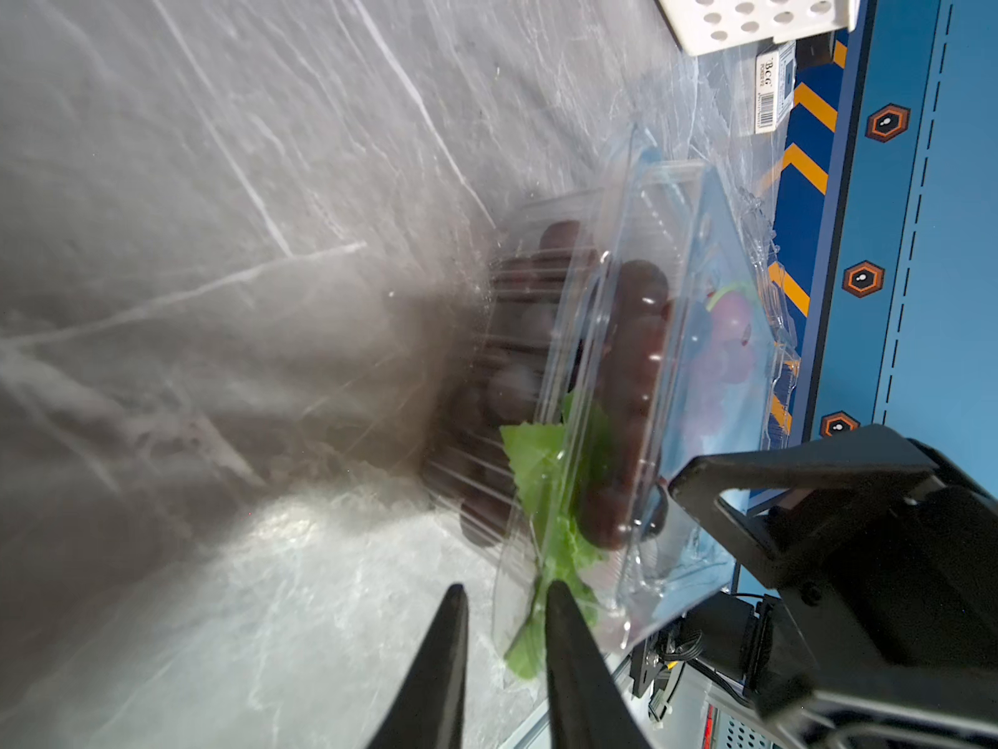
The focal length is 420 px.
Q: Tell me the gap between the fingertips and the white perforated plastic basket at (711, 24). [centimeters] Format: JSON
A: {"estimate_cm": 27.7}
